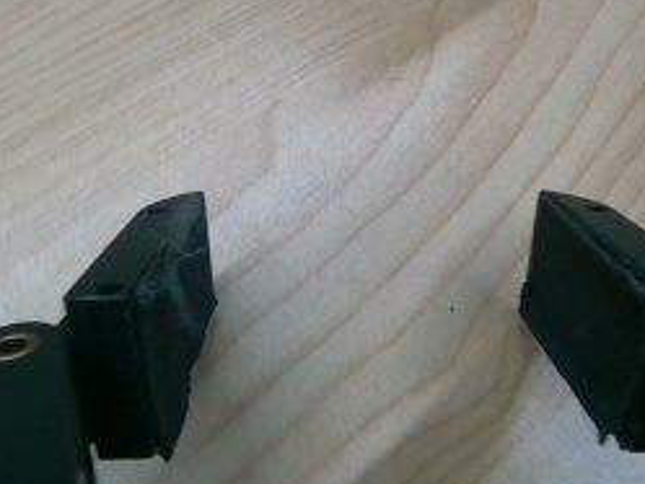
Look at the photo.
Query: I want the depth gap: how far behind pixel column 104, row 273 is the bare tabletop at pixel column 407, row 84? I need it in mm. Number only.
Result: 65
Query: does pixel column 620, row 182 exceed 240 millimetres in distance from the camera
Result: nope
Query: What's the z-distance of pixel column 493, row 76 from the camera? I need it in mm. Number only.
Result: 143
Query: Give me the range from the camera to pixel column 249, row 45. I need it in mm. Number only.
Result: 145
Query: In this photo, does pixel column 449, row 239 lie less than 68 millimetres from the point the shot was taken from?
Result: nope
